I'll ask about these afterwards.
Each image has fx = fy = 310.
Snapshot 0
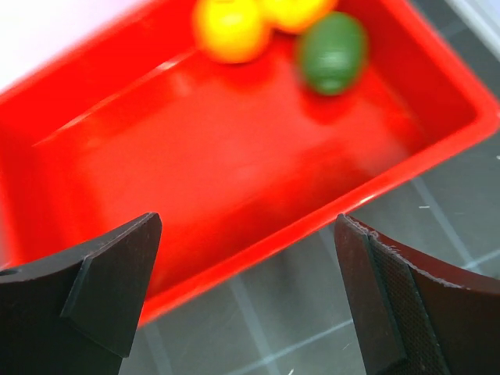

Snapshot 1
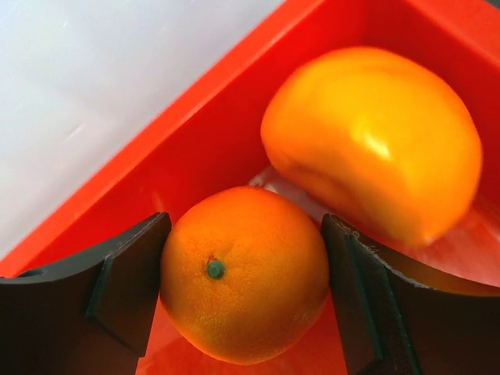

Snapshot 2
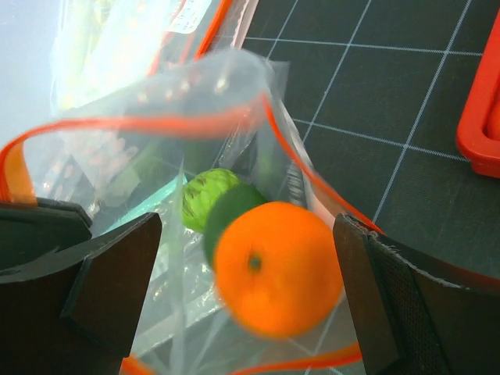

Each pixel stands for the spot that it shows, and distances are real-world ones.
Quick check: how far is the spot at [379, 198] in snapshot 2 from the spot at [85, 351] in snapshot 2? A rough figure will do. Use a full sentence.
The spot at [379, 198] in snapshot 2 and the spot at [85, 351] in snapshot 2 are 27 cm apart.

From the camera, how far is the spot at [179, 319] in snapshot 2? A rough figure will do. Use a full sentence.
The spot at [179, 319] in snapshot 2 is at a depth of 34 cm.

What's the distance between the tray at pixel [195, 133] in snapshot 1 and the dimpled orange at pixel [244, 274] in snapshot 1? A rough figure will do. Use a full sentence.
Measured point to point, the tray at pixel [195, 133] in snapshot 1 and the dimpled orange at pixel [244, 274] in snapshot 1 are 7 cm apart.

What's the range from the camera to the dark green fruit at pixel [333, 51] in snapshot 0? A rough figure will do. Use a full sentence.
Judging by eye, the dark green fruit at pixel [333, 51] in snapshot 0 is 28 cm from the camera.

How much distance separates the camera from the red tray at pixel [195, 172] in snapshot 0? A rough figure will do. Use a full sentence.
From where the picture was taken, the red tray at pixel [195, 172] in snapshot 0 is about 34 cm away.

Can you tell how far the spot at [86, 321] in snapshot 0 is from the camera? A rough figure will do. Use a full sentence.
The spot at [86, 321] in snapshot 0 sits 9 cm from the camera.

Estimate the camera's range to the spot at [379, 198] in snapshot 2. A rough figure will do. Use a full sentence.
Looking through the camera, the spot at [379, 198] in snapshot 2 is about 29 cm away.

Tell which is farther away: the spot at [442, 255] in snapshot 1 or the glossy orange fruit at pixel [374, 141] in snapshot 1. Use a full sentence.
In terms of distance to the camera, between the spot at [442, 255] in snapshot 1 and the glossy orange fruit at pixel [374, 141] in snapshot 1 the larger belongs to the spot at [442, 255] in snapshot 1.

